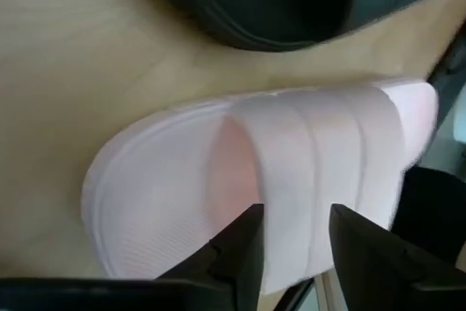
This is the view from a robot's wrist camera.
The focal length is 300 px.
Does 4.9cm of forward motion undershoot the black slide @ (262, 21), in terms of where the gripper's fingertips end up?
no
Is the pink slide @ (299, 150) beyond a 4.6cm straight-line reach from the fingertips of the gripper?
no
To reach the pink slide @ (299, 150), which vertical direction in the picture must the black slide @ (262, 21) travel?
down
